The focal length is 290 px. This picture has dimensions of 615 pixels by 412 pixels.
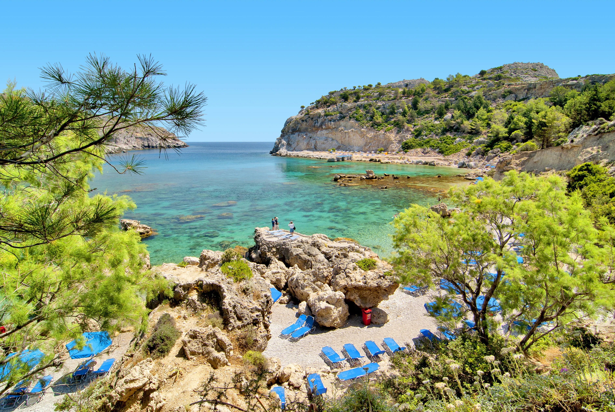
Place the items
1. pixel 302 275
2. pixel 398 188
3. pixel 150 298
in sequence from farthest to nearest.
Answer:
pixel 398 188 → pixel 302 275 → pixel 150 298

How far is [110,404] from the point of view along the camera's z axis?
6.11 meters

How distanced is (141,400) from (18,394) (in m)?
3.78

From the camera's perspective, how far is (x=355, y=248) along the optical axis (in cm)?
1672

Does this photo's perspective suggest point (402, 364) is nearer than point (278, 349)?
Yes

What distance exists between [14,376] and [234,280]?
21.0ft

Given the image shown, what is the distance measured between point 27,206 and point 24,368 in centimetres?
336

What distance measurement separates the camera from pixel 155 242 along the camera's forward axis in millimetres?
21828

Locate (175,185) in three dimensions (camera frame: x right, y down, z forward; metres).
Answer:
(-21.89, -3.39, 48.34)

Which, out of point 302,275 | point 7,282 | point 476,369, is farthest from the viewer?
point 302,275

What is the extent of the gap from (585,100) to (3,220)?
48.7 m

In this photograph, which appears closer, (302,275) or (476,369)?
(476,369)

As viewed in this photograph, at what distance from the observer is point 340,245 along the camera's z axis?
679 inches

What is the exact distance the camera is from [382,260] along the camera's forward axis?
1410 centimetres

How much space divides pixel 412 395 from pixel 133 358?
7412 mm

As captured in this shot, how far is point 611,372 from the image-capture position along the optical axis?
20.6 ft

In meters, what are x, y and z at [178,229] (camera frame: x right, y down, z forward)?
(-11.06, 2.03, 25.06)

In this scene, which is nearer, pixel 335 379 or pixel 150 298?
pixel 335 379

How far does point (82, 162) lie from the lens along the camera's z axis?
25.9 feet

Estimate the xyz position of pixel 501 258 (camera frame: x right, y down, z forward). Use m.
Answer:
(5.47, 1.49, 8.23)

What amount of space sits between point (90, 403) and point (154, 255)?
14160 mm

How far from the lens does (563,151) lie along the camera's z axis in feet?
93.2

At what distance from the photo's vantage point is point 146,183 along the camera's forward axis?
165ft
